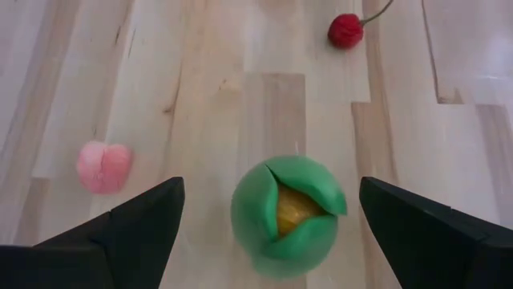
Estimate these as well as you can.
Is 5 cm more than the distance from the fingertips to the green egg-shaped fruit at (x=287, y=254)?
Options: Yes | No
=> Yes
